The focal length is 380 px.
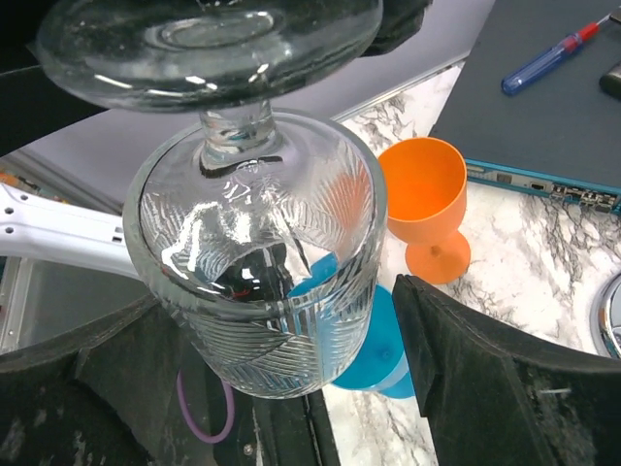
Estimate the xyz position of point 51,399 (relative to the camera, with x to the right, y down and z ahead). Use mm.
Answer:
(-47, 29, 67)

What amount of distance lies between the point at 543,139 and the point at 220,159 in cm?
44.7

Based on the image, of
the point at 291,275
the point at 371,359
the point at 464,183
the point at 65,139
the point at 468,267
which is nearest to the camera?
the point at 291,275

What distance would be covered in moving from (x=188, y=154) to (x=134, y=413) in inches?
2.65

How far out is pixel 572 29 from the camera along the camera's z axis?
1.533ft

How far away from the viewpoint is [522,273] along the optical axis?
40.9cm

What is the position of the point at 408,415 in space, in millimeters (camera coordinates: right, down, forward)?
(98, 185, 391)

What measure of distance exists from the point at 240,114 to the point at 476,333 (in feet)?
0.233

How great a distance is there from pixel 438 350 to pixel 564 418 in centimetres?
4.8

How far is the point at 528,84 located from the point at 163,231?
509 millimetres

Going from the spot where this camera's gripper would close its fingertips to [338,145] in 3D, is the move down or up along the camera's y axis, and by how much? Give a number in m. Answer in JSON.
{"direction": "up", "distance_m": 0.042}

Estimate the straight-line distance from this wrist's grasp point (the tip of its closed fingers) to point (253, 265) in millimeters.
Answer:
73

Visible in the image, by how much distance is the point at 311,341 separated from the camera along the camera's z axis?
9.1 centimetres

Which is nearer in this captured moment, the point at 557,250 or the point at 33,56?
the point at 33,56

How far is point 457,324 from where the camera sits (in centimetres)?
9.4

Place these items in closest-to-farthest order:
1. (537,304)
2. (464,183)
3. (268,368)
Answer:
1. (268,368)
2. (464,183)
3. (537,304)

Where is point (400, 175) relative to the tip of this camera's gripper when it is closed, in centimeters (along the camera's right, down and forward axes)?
(8.7, -7.6, 20.9)

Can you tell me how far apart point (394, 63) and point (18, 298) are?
0.814 meters

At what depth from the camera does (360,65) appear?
0.595 m

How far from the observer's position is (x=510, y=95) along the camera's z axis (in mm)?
461

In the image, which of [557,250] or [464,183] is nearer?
[464,183]

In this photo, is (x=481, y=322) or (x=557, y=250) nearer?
(x=481, y=322)

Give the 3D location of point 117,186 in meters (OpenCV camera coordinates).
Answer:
(-0.358, -0.090, 0.692)

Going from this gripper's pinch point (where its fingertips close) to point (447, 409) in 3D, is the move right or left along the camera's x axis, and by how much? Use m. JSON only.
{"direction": "right", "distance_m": 0.040}

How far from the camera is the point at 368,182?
8.9 centimetres

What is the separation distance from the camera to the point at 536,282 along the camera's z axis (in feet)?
1.311

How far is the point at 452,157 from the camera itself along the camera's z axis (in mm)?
322
